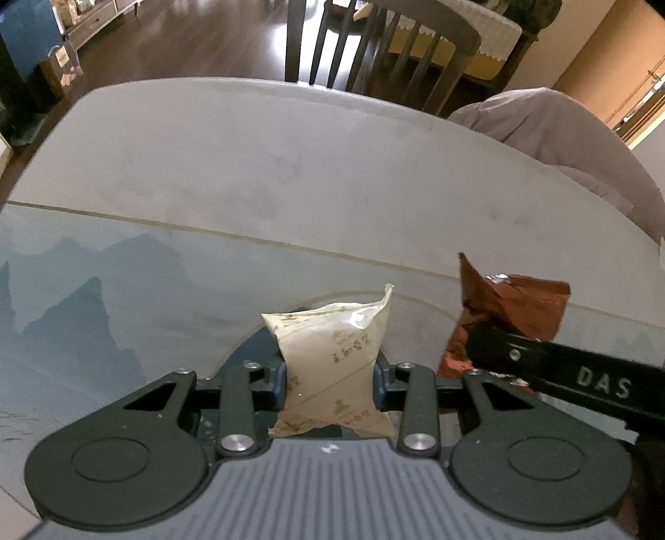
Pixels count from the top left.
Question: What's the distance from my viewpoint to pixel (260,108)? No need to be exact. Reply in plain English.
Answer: The camera depth at pixel (260,108) is 27 cm.

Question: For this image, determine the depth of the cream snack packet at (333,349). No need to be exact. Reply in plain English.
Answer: From where the picture was taken, the cream snack packet at (333,349) is about 12 cm away.

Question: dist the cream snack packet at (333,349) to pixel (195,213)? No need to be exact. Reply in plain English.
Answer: The direct distance between the cream snack packet at (333,349) and pixel (195,213) works out to 17 cm.

